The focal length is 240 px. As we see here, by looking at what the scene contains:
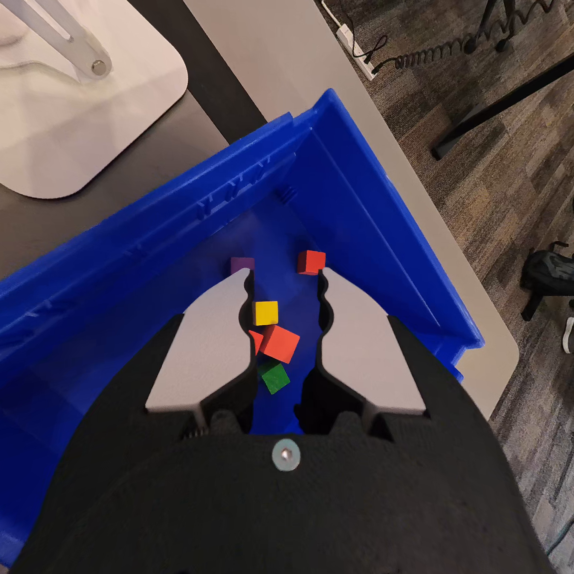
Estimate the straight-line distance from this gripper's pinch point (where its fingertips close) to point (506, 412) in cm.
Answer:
217.3

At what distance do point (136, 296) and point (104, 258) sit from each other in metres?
0.082

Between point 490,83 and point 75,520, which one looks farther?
point 490,83

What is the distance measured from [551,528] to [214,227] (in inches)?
119.86

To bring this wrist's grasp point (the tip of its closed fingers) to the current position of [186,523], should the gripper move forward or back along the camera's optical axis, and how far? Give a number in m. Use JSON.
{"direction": "back", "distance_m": 0.104}

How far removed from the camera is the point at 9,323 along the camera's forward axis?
0.343 feet

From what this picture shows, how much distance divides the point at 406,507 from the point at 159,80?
0.290 metres

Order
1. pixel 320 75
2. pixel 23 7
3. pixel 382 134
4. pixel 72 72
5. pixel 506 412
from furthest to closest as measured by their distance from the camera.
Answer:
pixel 506 412, pixel 382 134, pixel 320 75, pixel 72 72, pixel 23 7

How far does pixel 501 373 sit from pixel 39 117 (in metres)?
0.587

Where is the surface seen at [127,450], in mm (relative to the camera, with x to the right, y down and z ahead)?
(-35, 36, 53)

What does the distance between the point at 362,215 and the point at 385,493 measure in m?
0.175

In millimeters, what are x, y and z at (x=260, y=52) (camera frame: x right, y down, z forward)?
(-26, -231, 236)

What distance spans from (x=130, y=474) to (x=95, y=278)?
0.362ft

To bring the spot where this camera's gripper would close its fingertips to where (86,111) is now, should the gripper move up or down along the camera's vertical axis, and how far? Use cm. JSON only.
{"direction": "up", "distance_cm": 12.2}

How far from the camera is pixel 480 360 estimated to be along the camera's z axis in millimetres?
345

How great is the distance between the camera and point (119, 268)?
13.5 centimetres

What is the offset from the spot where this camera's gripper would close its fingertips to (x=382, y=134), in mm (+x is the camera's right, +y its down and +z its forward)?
(116, -176, 147)

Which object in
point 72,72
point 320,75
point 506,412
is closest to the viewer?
point 72,72

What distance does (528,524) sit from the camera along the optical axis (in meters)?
0.044

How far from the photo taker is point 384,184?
6.27 inches

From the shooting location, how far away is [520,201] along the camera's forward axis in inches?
67.26

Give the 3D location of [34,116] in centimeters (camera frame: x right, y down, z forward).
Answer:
(-17.6, -11.9, 16.8)

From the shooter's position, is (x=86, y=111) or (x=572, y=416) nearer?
(x=86, y=111)

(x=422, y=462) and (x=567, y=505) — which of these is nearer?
(x=422, y=462)

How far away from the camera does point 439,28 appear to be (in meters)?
1.432

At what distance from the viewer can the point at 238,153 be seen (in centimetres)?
12.2

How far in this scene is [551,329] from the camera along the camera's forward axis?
5.919 feet
